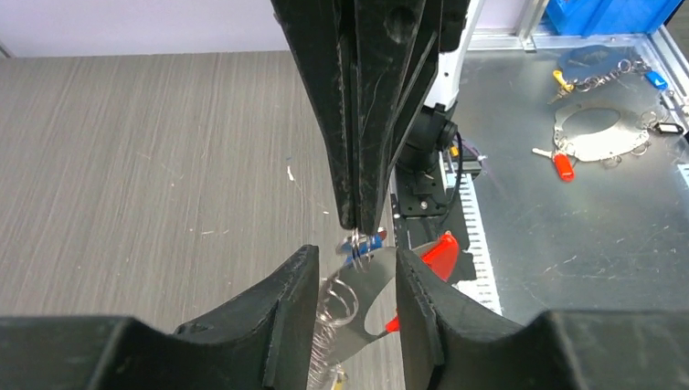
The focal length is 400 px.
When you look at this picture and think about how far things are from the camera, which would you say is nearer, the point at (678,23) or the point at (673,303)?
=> The point at (673,303).
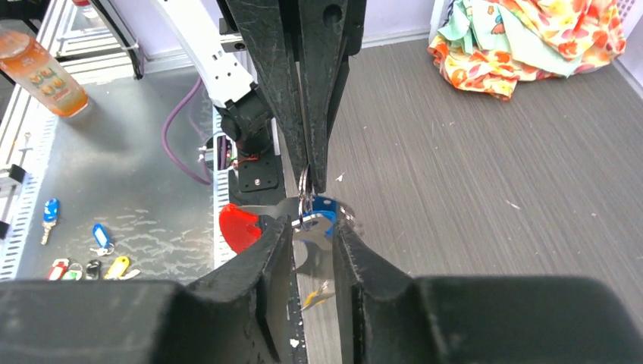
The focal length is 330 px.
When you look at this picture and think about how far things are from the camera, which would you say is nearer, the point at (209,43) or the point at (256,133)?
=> The point at (209,43).
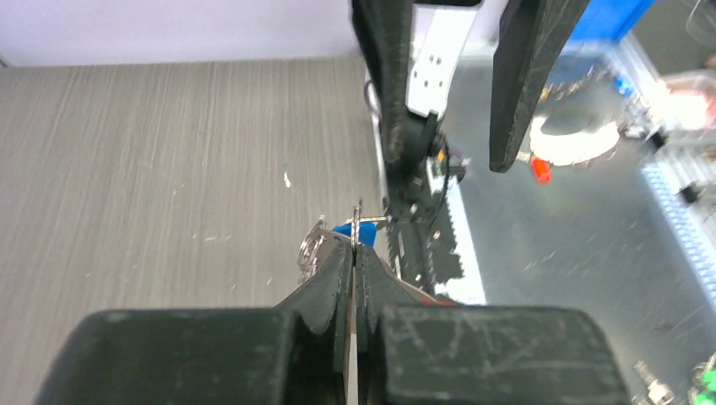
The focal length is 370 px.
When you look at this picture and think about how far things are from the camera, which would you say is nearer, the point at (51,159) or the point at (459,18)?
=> The point at (459,18).
